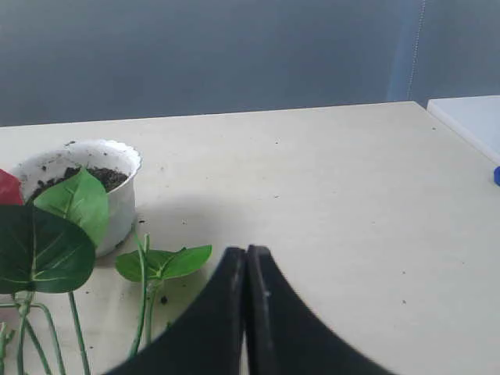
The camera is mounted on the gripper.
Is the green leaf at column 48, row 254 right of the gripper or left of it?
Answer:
Left, I think.
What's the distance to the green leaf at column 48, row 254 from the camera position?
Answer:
Looks like 0.246 m.
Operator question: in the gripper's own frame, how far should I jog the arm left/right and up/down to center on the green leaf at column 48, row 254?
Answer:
You'd move 0.125 m to the left and 0.063 m down.
